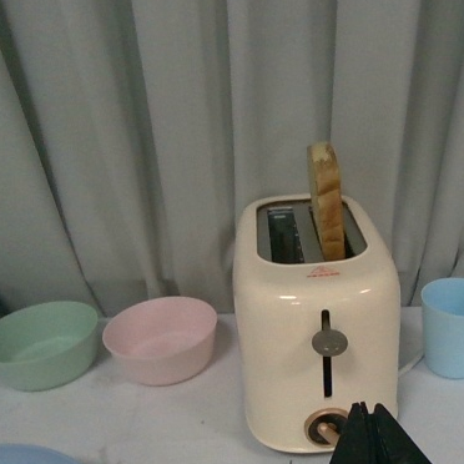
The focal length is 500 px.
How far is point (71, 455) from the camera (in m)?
0.44
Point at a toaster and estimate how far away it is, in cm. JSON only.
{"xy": [319, 321], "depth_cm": 34.9}
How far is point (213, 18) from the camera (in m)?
0.44
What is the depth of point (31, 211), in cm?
53.2
